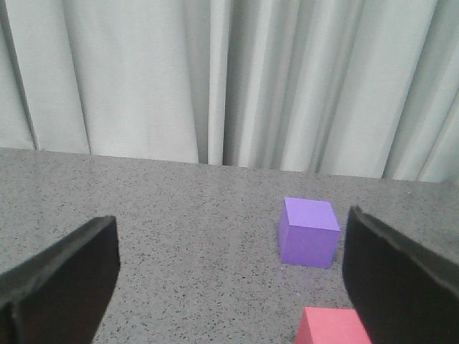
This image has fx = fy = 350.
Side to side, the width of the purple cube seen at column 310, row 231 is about 7.6 cm.
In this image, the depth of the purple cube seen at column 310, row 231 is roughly 41.5 cm.
